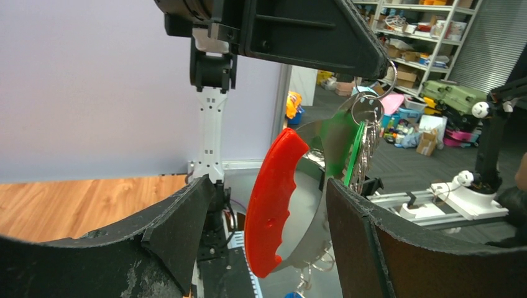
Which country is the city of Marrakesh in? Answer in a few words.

Morocco

How long is a straight line from the fingertips to the spot seen at [355, 152]? (Unit: centimeters) Use a full sentence.

Measured from the fingertips, the spot seen at [355, 152] is 5.9 centimeters away.

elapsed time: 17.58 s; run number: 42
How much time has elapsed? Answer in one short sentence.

The elapsed time is 17.58 s.

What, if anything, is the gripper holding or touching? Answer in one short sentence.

There is an object with a curved red grip and some green and metal parts between its fingers, but I can't be sure whether they are touching it.

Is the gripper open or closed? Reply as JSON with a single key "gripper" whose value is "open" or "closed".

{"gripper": "open"}

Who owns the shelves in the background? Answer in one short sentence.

I can't tell from the photo who owns the shelves.

